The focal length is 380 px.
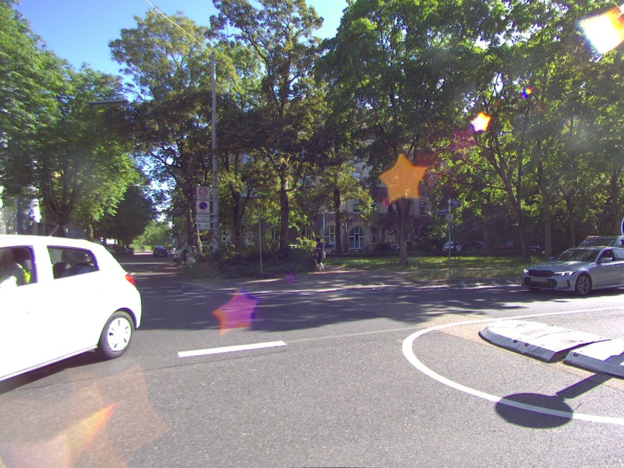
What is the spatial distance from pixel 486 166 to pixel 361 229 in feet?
73.8

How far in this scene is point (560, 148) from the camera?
15465 mm

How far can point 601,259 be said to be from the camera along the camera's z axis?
11.5 metres

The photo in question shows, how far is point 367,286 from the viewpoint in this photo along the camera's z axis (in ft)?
41.3

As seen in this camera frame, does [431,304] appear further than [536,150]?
No

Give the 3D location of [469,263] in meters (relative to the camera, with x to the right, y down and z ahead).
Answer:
(9.23, 1.67, 21.87)

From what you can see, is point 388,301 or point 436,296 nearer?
point 388,301

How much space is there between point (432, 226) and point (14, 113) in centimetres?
4575

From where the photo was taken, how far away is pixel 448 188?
3296 cm

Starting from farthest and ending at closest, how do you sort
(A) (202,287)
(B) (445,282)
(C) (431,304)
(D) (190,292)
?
(B) (445,282) → (A) (202,287) → (D) (190,292) → (C) (431,304)

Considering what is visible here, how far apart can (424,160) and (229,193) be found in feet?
71.3

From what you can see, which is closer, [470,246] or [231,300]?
[231,300]

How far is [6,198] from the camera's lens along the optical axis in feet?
107

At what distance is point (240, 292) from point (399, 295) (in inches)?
178

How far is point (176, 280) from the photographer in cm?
1481

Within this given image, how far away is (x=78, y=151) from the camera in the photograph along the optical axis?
27772 mm

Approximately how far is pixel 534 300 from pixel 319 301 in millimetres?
5287

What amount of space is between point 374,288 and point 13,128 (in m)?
13.5

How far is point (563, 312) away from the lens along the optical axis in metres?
7.42

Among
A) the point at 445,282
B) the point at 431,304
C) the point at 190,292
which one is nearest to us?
the point at 431,304

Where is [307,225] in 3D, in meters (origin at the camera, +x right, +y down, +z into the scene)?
(-0.65, -1.18, 57.84)

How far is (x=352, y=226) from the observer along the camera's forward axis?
2213 inches

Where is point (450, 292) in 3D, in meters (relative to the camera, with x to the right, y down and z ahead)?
(3.98, 1.61, 10.73)
